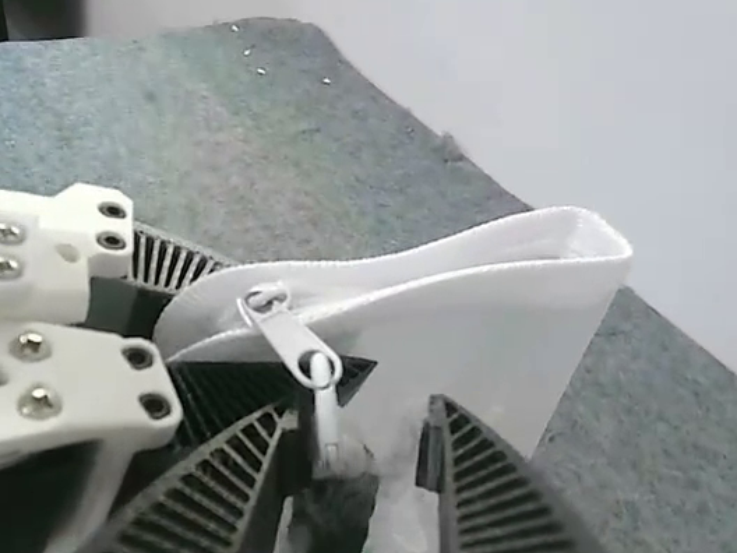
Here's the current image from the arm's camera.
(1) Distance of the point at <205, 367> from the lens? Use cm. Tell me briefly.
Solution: From the viewpoint of this photo, the point at <205, 367> is 14.6 centimetres away.
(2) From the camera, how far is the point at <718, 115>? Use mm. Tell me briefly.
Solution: In camera coordinates, the point at <718, 115> has a depth of 451 millimetres.
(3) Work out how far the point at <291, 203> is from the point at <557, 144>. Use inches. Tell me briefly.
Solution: Straight-line distance, the point at <291, 203> to the point at <557, 144>: 9.4 inches.
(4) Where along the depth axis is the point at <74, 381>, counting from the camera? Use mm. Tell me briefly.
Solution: The z-distance from the camera to the point at <74, 381> is 108 millimetres.
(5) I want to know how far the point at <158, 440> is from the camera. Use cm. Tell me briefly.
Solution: The camera is separated from the point at <158, 440> by 11.6 centimetres.
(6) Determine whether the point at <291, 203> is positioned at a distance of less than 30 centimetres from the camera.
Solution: no
